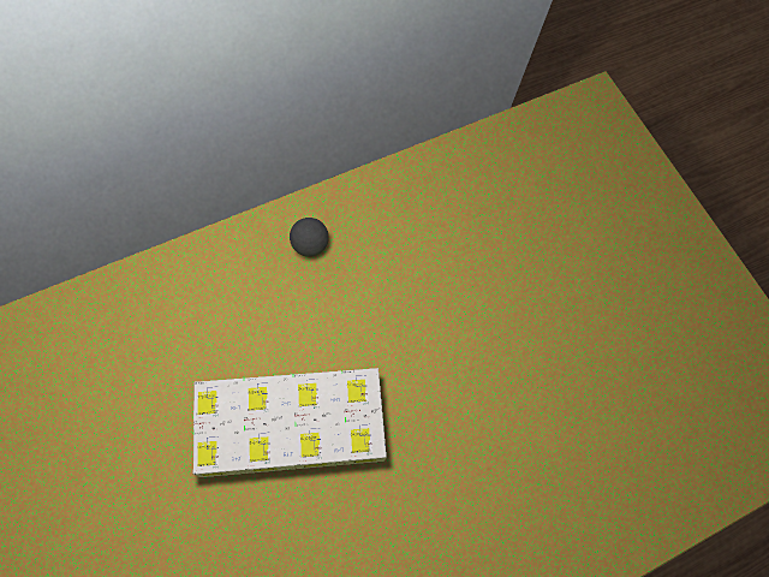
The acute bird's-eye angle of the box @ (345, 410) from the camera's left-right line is 5 deg.
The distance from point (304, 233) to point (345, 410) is 253 millimetres.
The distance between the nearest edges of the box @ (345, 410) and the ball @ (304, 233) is 176 millimetres.
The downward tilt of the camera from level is 69 deg.
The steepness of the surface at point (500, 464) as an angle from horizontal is 0 deg.
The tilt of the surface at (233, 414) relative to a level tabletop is 0 deg.
